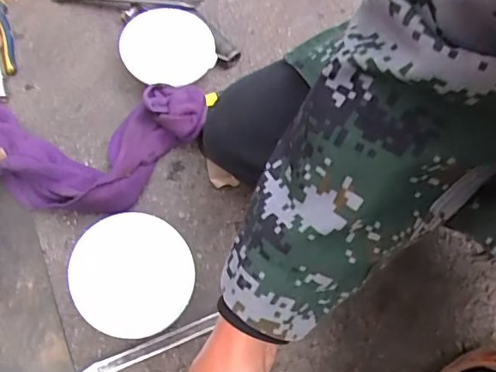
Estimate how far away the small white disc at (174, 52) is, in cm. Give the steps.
Opposite edges: (118, 47), (215, 47)
Physical span ≈ 13.7 cm
Span in the image = 215 - 118 = 97 px
Focal length ≈ 500 px
Distance from the camera = focal length · physical span / span in the image = 500 · 13.7 / 97 = 70.6 cm
